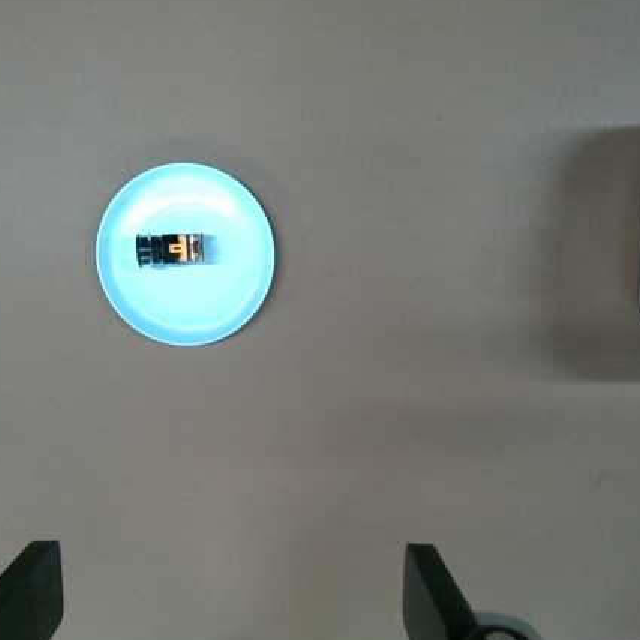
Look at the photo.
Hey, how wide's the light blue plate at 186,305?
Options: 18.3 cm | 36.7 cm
18.3 cm
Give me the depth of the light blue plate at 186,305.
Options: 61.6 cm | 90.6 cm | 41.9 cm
61.6 cm
